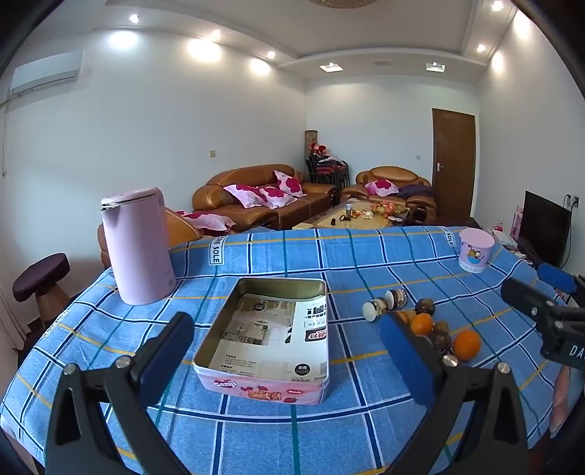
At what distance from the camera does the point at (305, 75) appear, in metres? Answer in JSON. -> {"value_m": 3.549}
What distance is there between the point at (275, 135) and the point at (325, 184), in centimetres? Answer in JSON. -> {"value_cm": 122.5}
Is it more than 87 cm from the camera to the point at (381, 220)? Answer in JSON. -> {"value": true}
